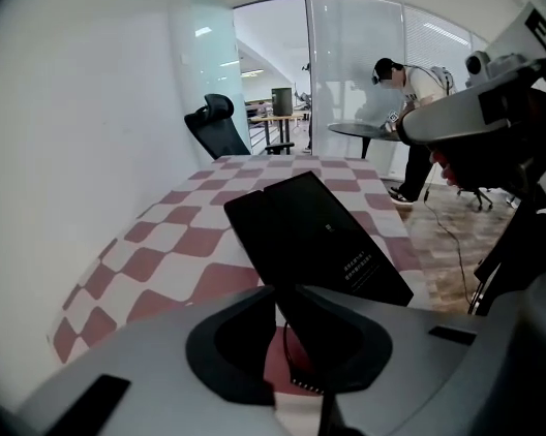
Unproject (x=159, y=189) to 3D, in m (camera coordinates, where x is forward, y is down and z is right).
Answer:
(0.930, -0.185, -0.768)

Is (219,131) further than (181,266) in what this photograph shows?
Yes

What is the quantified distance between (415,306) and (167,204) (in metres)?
0.537

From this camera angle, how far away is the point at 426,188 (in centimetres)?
164.9

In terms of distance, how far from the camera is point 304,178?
0.185 meters

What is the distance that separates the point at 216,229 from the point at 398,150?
96.30 inches

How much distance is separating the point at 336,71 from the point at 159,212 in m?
2.176

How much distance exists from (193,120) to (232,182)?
0.636 metres

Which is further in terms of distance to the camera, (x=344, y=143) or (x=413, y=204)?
(x=344, y=143)

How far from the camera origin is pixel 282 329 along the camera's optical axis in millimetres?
152

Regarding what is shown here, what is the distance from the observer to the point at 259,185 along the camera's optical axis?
1.305 ft

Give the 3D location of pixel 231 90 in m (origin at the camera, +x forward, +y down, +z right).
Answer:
(1.489, -1.485, -0.509)

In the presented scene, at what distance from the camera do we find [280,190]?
170 mm

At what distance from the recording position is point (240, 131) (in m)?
1.874

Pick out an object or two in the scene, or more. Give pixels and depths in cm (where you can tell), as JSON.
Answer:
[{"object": "thin dark cord", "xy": [285, 349]}, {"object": "handset", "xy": [316, 237], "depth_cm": 14.7}, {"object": "cloth-covered counter", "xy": [175, 243], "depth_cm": 26.2}]

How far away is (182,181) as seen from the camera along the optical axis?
1125mm

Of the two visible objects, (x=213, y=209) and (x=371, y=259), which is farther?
(x=213, y=209)

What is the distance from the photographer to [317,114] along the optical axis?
168.8cm
